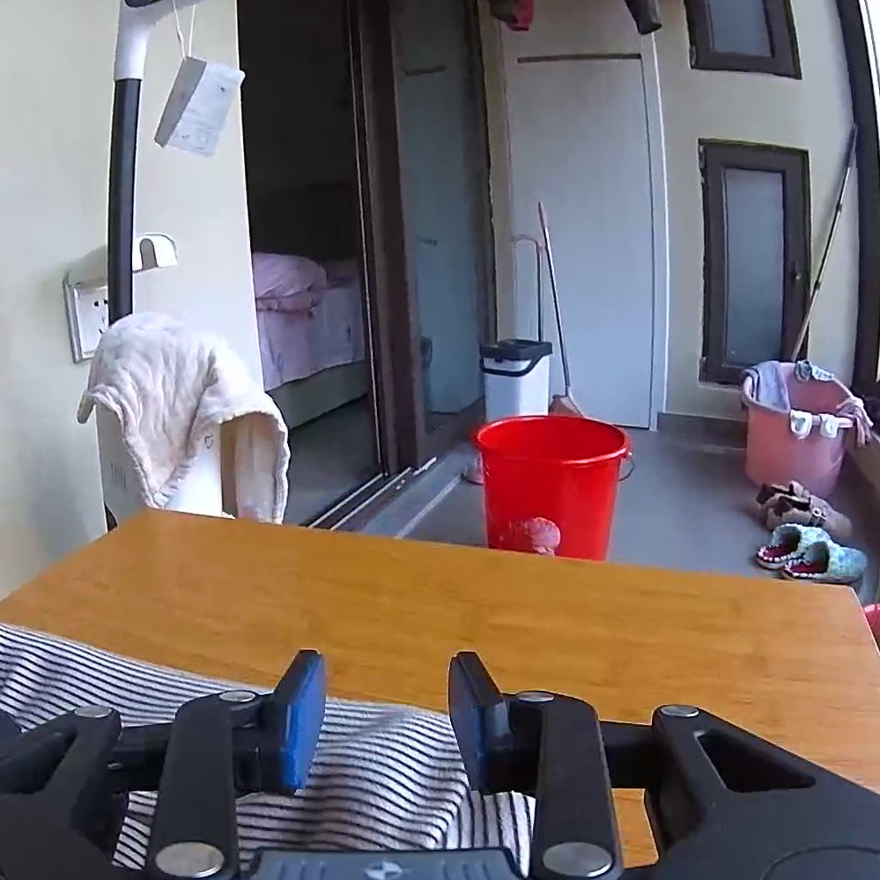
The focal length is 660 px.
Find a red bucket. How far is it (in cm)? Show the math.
Location: (551, 483)
Edges: (483, 475), (616, 491)
Size in pixels = sqrt((616 - 483)**2 + (491 - 475)**2) = 134 px
Physical size ~ 28.2 cm
Depth = focal length * physical size / size in pixels = 660 * 28.2 / 134 = 138.9 cm
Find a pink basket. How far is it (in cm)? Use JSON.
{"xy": [794, 434], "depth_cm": 165.0}
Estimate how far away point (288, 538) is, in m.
0.51
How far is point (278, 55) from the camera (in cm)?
150.7
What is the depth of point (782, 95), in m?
1.74
